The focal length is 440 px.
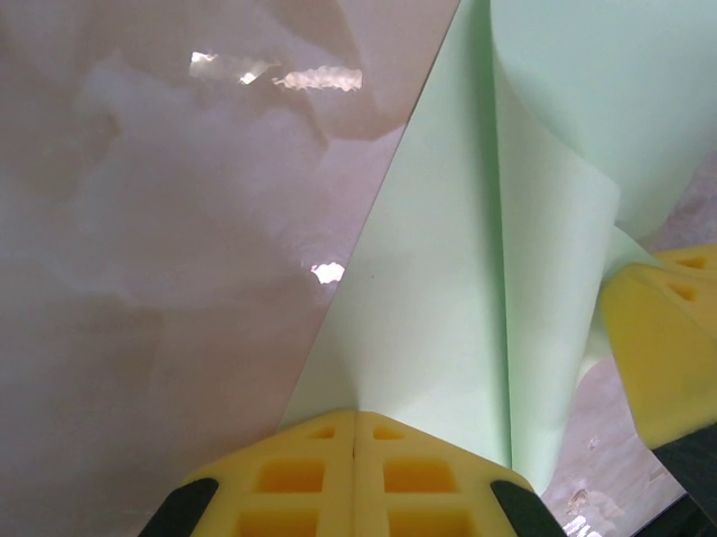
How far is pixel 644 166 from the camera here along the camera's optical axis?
4.26 inches

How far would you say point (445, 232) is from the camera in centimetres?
8.2

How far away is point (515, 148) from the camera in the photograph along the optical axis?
76 millimetres

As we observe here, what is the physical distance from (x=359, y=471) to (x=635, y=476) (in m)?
0.244

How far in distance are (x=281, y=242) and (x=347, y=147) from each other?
0.057 feet

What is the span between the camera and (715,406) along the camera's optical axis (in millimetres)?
78

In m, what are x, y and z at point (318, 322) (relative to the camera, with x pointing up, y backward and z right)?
(-0.009, -0.077, -0.006)

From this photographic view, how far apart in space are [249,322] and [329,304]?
14 millimetres

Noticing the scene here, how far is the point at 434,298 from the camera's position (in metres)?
0.088

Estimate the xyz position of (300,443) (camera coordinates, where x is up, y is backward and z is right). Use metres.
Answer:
(-0.029, -0.075, -0.009)

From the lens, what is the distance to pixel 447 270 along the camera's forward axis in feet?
0.284

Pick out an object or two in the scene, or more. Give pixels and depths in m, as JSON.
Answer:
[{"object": "paper", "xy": [448, 291], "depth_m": 0.090}]

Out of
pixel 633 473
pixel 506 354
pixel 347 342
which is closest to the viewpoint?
pixel 347 342

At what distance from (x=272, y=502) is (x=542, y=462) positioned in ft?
0.329

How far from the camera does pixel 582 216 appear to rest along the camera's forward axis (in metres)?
0.082

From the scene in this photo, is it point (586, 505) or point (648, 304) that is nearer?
point (648, 304)

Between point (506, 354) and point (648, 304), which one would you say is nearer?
point (648, 304)

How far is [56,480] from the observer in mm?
65
